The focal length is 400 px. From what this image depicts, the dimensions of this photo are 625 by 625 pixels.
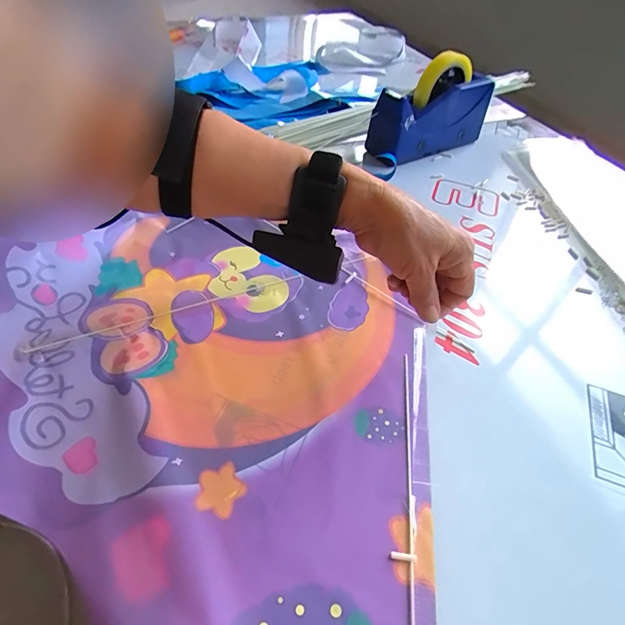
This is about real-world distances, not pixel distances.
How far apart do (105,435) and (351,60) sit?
3.267ft

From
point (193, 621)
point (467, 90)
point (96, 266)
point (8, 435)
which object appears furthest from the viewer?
point (467, 90)

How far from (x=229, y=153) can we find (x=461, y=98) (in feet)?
1.766

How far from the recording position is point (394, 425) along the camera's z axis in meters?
0.336

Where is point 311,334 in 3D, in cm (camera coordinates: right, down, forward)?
(-0.1, 2.2, 39.8)

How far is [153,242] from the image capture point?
1.559 ft

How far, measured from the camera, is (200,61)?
3.093 feet

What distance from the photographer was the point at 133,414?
336 millimetres

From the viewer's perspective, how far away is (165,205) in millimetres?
286

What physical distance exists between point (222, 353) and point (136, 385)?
7.8cm

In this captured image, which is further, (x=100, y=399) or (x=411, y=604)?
(x=100, y=399)

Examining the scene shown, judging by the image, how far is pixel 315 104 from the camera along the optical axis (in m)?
0.762

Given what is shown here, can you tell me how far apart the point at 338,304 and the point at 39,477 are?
0.976 feet

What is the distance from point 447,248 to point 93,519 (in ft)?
1.054

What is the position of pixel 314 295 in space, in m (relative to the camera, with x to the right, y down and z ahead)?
(0.002, -0.019, 0.432)

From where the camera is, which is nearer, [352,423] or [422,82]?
[352,423]

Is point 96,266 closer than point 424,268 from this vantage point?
No

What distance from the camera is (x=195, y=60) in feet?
3.165

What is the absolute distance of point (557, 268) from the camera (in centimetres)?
49.8

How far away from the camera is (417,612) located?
10.01 inches

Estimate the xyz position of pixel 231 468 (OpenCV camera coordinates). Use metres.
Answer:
(-0.062, 0.119, 0.307)

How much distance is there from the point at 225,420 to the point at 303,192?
0.192 metres

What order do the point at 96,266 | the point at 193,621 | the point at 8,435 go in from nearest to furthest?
1. the point at 193,621
2. the point at 8,435
3. the point at 96,266
